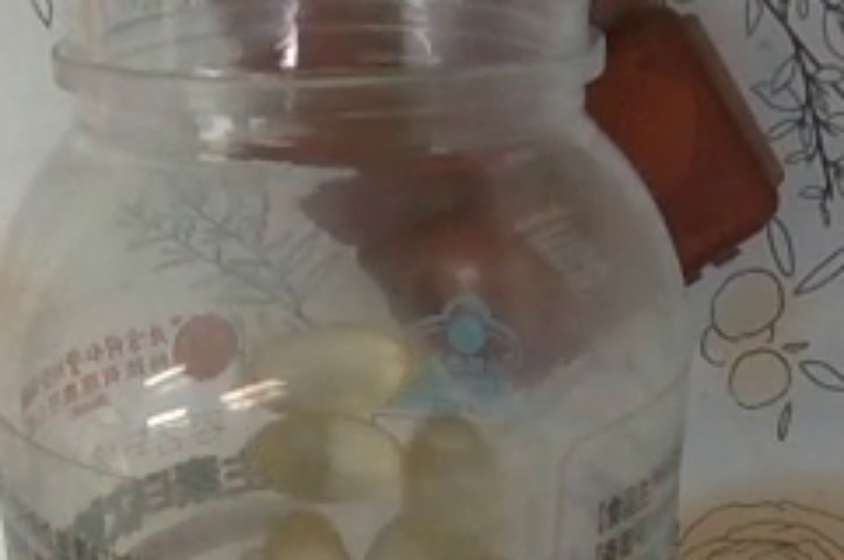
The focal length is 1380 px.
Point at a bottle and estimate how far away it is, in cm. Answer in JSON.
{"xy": [337, 519], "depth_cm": 8.5}
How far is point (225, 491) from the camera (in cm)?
8.4
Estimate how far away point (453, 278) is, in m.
0.08
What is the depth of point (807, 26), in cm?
15.7
